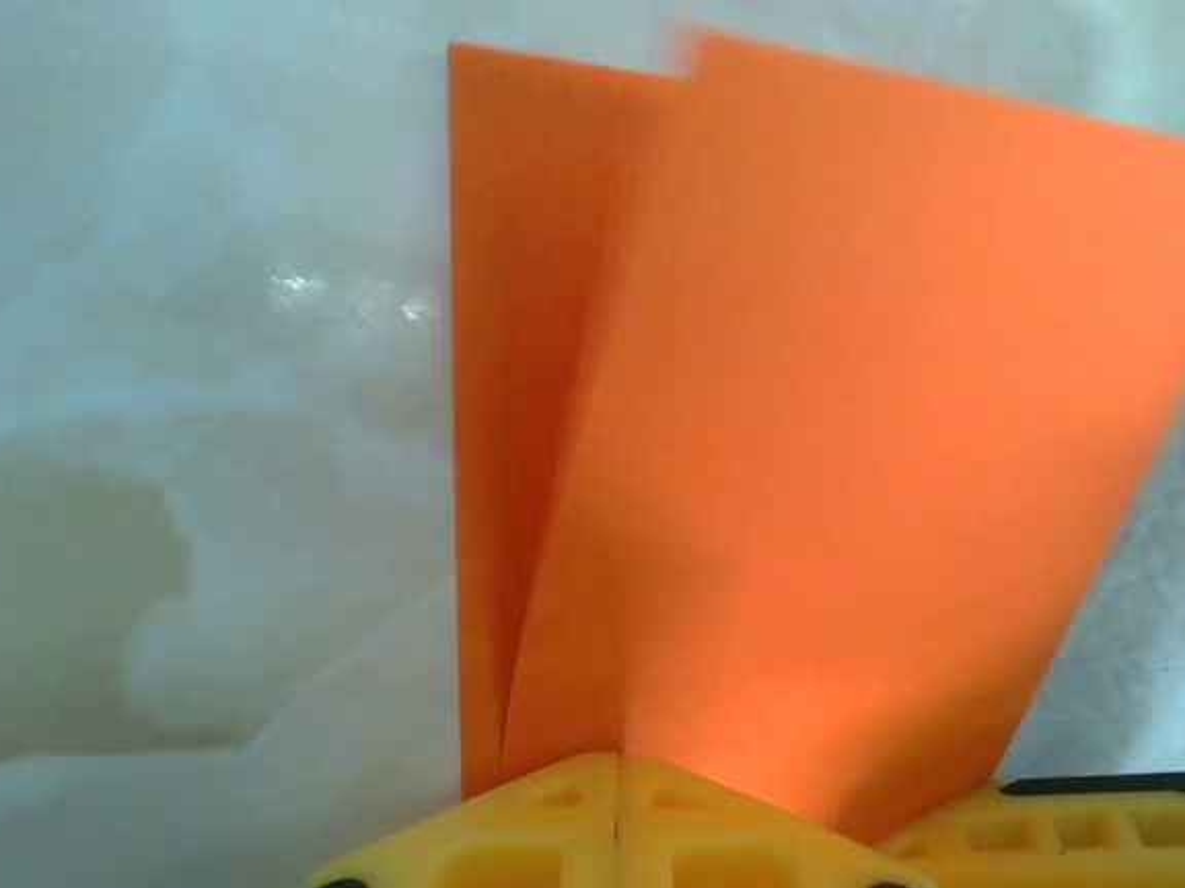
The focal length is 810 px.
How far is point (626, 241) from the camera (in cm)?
7.5
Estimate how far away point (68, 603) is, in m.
0.06
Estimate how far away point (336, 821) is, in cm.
7.6
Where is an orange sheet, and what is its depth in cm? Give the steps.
Position in the image: (546, 132)
Endpoints: (461, 653), (558, 63)
Span in the image = sqrt((558 - 461)**2 + (653 - 63)**2) = 598 px
Real span ~ 5.3 cm
Depth = focal length * real span / span in the image = 810 * 5.3 / 598 = 7.2 cm
